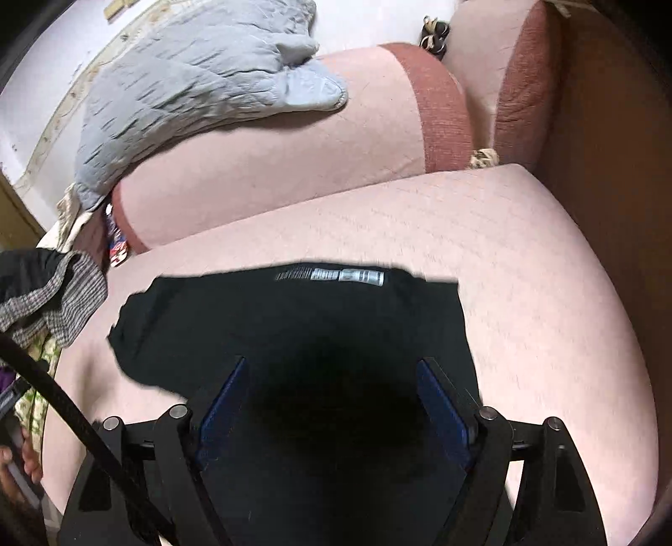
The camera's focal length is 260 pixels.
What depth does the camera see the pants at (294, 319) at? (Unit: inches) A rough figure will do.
11 in
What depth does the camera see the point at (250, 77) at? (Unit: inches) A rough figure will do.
10 in
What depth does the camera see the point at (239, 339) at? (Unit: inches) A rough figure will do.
11 in
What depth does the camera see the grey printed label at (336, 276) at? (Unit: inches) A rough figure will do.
12 in
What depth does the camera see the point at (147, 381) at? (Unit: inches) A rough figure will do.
11 in
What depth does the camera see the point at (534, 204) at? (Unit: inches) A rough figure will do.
12 in
